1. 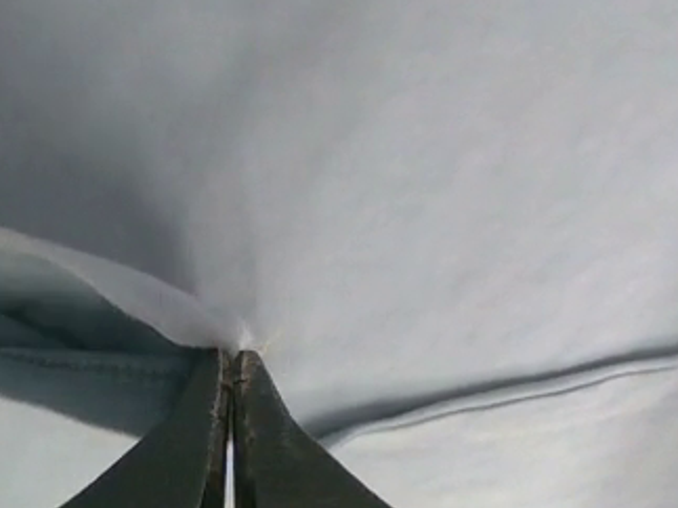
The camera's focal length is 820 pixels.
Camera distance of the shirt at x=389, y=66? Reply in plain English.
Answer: About 203 millimetres from the camera.
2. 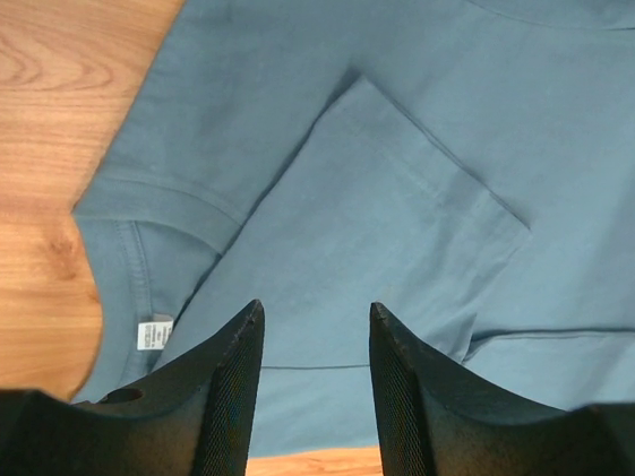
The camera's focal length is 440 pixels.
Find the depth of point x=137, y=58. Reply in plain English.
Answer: Looks like 207 millimetres.
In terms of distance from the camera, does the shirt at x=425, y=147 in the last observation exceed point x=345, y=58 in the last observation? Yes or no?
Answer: Yes
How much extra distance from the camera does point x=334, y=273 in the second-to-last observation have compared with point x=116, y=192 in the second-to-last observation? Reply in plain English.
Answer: Point x=334, y=273 in the second-to-last observation is farther by 43 millimetres.
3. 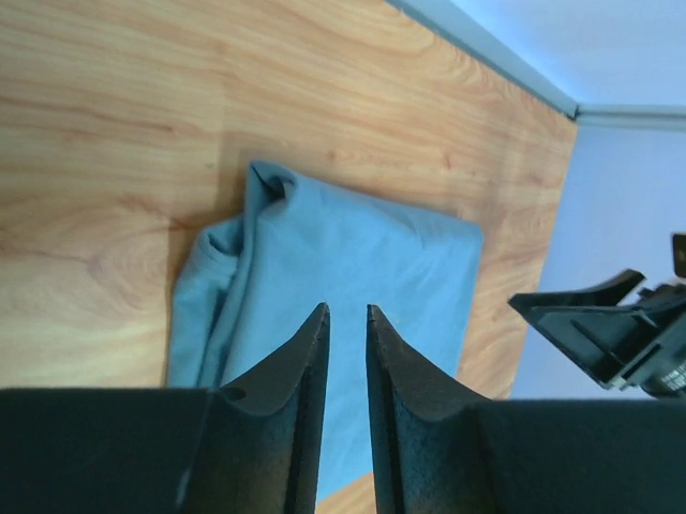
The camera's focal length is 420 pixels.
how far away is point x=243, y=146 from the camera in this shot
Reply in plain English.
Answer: Around 208 millimetres.
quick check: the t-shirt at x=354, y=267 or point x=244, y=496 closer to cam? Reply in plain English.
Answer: That would be point x=244, y=496.
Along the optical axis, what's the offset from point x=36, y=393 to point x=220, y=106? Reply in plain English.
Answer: By about 159 millimetres.
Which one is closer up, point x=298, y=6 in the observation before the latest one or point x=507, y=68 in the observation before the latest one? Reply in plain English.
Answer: Point x=298, y=6 in the observation before the latest one, by the look of it.
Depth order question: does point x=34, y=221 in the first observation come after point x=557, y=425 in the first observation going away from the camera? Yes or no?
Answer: No
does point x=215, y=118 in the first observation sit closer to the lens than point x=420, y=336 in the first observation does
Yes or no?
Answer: Yes
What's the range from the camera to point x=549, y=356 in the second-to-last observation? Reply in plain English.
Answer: 412 millimetres from the camera.
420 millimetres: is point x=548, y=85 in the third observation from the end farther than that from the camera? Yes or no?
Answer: No
